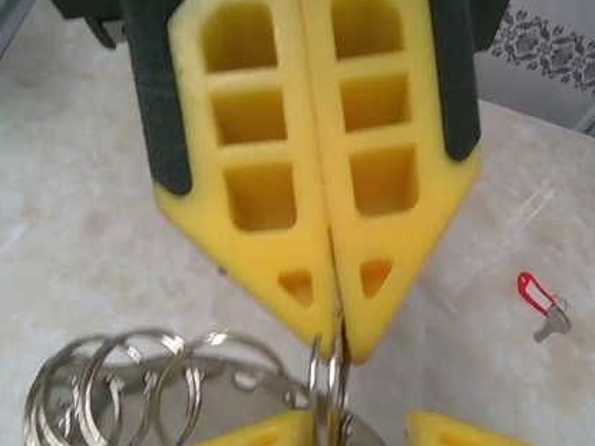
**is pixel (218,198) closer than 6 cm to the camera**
no

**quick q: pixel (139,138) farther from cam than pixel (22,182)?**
yes

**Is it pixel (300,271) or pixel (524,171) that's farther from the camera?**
pixel (524,171)

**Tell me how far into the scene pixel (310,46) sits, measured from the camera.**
8.4 cm

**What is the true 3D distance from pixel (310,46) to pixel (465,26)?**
2.4 cm

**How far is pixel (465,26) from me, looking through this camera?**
8.3 cm

